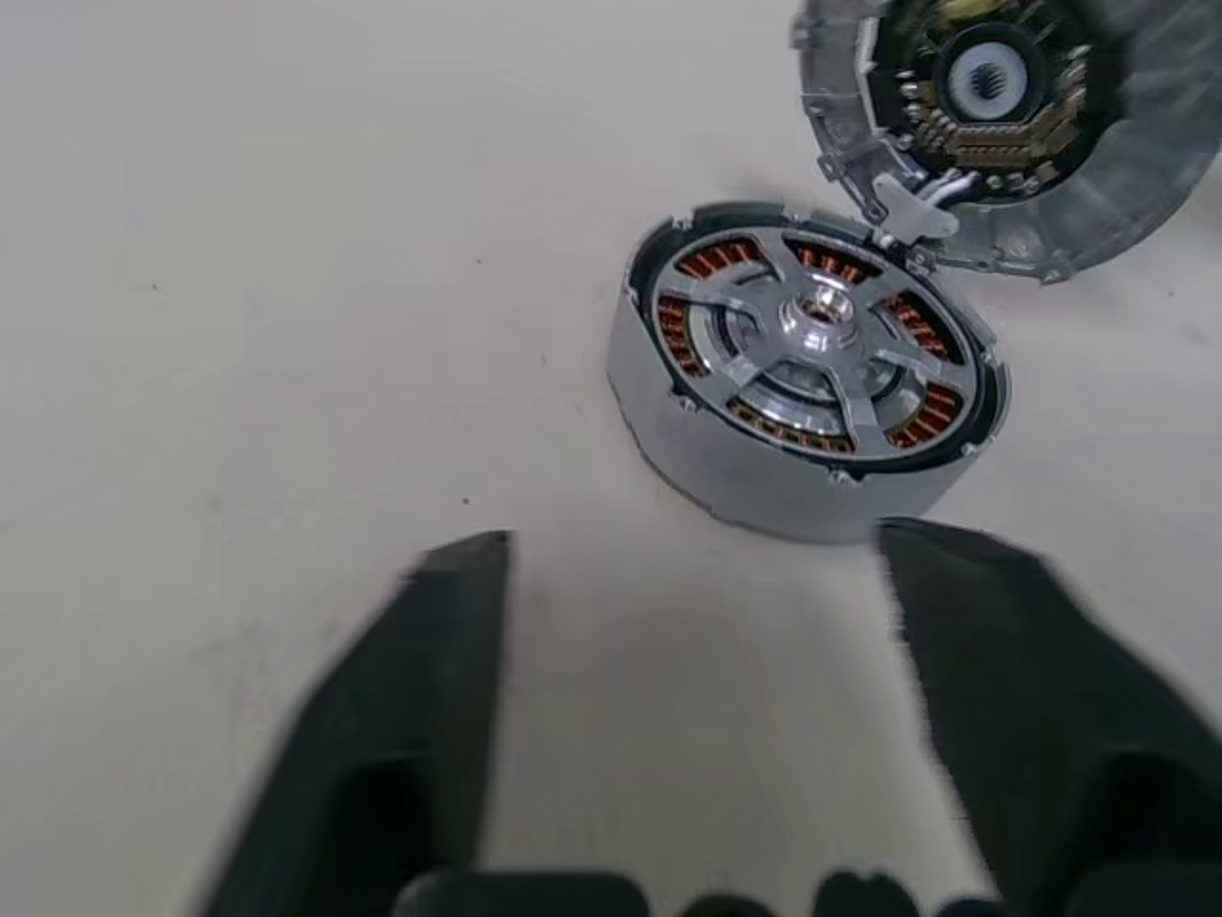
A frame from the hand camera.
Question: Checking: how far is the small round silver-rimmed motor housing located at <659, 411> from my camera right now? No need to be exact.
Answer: Close to 0.16 m.

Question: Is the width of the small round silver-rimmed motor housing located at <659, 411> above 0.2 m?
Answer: Nope.

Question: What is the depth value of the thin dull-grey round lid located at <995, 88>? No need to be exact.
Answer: Approximately 0.16 m.

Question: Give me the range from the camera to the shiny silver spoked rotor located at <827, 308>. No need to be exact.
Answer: Approximately 0.17 m.

